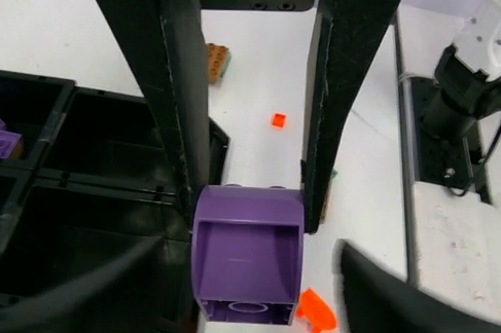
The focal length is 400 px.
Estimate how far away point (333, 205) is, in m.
0.498
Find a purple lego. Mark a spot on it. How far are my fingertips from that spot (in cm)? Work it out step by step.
Where the fingertips would meet: pixel (249, 245), depth ≈ 14.9 cm
Purple lego: pixel (247, 252), depth ≈ 12.4 cm
Forward = object depth − fingertip depth = 12.4 − 14.9 = -2.5 cm
Right of the fingertips ≈ 0.0 cm
Down from the fingertips ≈ -0.1 cm
Total distance = √(forward² + right² + down²) = √((-2.5)² + 0.0² + (-0.1)²) = 2.5 cm
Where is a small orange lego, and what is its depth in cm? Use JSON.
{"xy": [313, 307], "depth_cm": 42.1}
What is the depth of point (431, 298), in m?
0.093
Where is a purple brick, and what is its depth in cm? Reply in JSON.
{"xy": [2, 144], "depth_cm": 44.8}
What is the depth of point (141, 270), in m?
0.121
